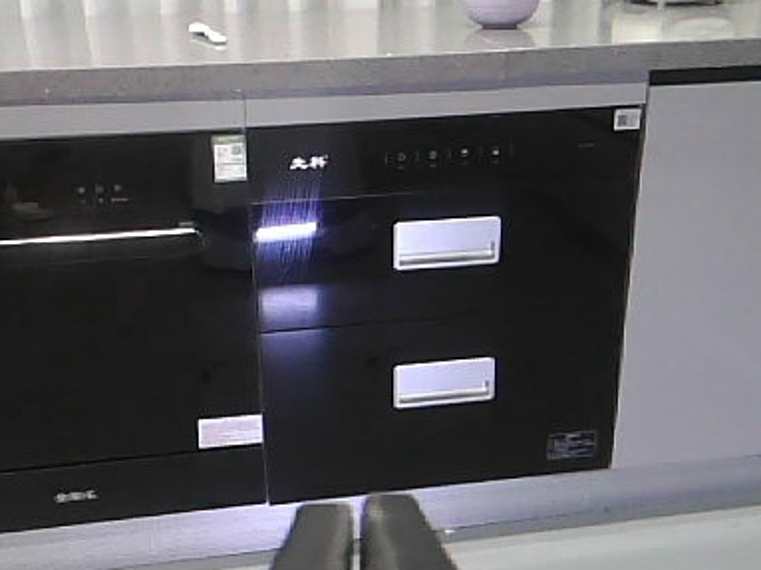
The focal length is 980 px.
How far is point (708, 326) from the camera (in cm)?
159.7
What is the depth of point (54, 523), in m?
1.540
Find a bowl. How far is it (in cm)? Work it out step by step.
Pixel: (493, 4)
Opposite edges: (463, 5), (537, 5)
Size in the image = 537 - 463 = 74 px
Physical size: about 11.4 cm
Depth = focal length * physical size / size in the image = 980 * 11.4 / 74 = 151.0 cm
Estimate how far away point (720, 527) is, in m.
1.695
